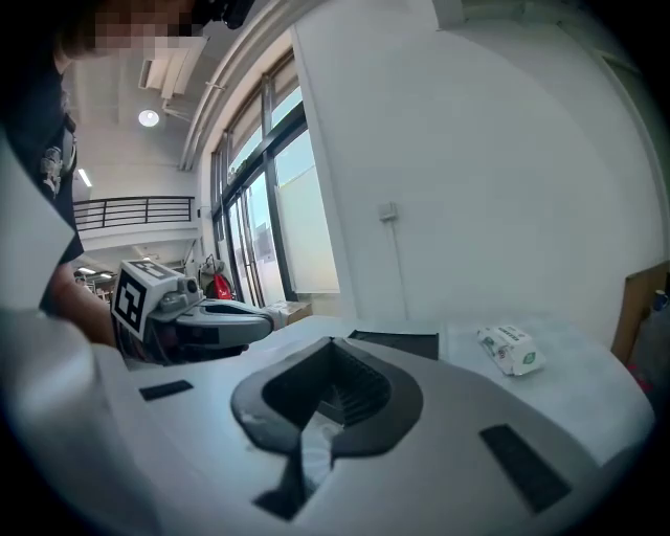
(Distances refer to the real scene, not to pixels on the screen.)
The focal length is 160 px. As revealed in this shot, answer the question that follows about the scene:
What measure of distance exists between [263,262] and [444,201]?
209.8 centimetres

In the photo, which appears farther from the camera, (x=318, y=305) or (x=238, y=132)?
(x=238, y=132)

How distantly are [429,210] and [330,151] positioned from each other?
2.309 ft

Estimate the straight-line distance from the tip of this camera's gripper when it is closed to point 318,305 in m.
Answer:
1.61

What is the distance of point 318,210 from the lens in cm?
141.3

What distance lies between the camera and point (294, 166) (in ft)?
5.12

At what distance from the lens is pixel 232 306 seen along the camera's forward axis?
18.6 cm

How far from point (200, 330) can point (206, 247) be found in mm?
4170

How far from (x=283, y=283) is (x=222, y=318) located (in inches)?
68.40

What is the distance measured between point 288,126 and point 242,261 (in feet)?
6.87

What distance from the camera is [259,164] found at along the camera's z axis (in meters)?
1.87

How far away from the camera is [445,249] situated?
625 mm

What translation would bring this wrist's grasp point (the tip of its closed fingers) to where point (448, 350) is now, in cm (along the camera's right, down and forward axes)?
(32.2, 18.4, 24.6)

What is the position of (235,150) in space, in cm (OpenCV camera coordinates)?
(-202.5, -232.0, 246.2)

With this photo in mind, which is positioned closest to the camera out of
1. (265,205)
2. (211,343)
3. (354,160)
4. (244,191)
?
(211,343)

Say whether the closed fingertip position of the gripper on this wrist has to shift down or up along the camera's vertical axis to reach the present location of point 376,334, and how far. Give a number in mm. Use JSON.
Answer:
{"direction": "down", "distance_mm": 151}

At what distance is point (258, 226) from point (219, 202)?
1846 mm

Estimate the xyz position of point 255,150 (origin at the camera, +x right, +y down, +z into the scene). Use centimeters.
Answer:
(-109.9, -159.1, 177.4)

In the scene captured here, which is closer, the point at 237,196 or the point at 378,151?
the point at 378,151

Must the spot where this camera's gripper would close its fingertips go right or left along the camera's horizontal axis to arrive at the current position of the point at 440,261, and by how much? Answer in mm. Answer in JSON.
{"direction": "right", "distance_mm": 485}

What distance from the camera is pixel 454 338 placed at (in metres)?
0.39

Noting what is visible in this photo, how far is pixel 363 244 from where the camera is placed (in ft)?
2.79

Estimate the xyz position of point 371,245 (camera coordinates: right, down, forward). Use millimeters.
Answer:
(192, -104, 829)

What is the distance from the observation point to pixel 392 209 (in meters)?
0.73

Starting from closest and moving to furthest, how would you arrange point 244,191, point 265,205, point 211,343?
point 211,343 < point 265,205 < point 244,191

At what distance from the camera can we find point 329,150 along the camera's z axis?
880mm

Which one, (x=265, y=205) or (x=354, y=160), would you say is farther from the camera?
(x=265, y=205)
